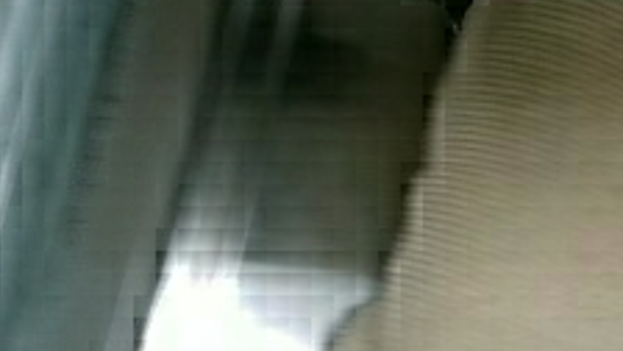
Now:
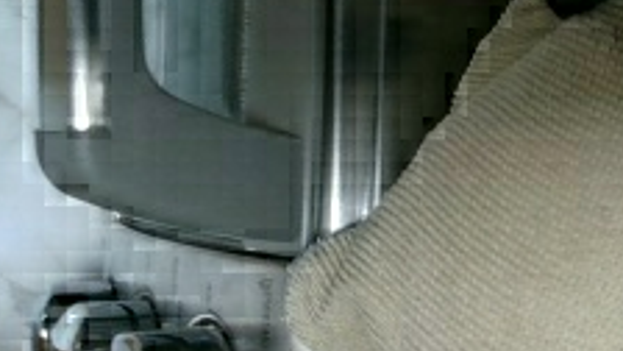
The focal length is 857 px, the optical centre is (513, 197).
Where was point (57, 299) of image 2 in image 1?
out of view
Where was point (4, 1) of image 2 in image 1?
out of view
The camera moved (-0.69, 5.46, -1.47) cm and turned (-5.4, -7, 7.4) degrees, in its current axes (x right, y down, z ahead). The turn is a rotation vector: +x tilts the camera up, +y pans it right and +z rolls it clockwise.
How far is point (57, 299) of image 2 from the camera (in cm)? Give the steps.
Same point in image 1: out of view, so can't triangulate
Depth by eye: about 30.3 cm
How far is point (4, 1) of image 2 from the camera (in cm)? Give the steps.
Same point in image 1: out of view, so can't triangulate
Depth by eye: about 35.6 cm
